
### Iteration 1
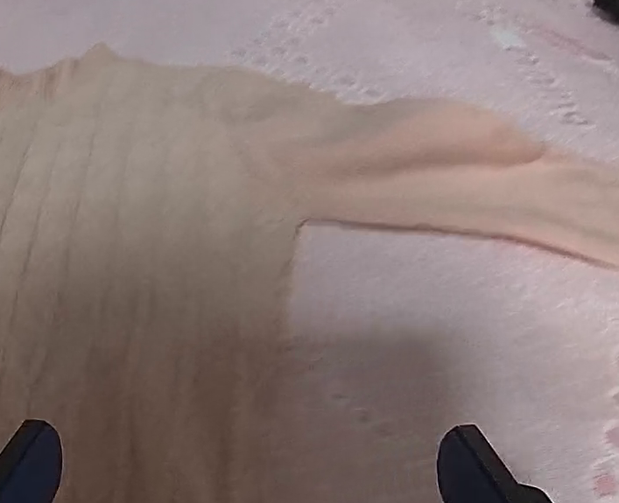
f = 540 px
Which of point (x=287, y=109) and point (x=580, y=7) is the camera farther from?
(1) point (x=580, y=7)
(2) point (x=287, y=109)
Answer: (1)
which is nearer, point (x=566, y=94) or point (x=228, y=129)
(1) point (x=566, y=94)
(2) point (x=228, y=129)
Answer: (2)
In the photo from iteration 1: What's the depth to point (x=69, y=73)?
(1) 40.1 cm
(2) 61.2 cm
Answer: (1)
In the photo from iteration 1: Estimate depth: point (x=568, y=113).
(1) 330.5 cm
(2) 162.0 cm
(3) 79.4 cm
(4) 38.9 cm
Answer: (4)

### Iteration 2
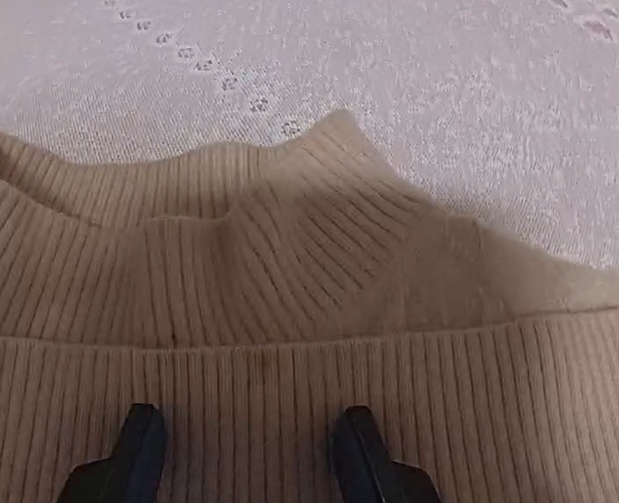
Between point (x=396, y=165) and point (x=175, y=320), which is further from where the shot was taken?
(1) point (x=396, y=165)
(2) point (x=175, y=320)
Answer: (1)
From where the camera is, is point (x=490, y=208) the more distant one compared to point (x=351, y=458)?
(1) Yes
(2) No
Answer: (1)
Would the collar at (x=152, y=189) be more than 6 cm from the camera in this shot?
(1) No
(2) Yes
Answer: (2)

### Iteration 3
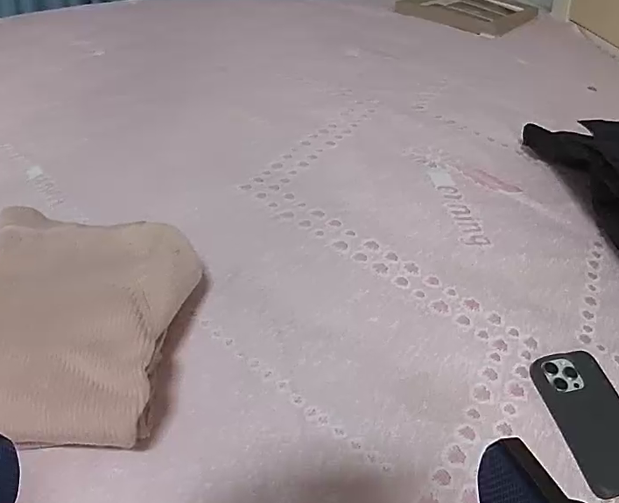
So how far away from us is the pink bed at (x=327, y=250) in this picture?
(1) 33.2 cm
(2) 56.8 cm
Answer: (2)
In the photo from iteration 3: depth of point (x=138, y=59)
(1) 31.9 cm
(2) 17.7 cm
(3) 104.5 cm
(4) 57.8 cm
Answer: (3)
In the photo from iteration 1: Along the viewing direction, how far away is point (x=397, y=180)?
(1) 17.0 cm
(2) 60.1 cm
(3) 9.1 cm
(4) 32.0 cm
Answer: (4)
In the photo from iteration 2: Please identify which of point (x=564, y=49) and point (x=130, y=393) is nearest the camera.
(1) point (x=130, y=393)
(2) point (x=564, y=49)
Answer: (1)
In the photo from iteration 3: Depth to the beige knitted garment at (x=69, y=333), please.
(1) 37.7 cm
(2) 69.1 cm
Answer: (1)
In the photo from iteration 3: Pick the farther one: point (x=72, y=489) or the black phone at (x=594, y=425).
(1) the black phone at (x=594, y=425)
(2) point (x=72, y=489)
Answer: (1)
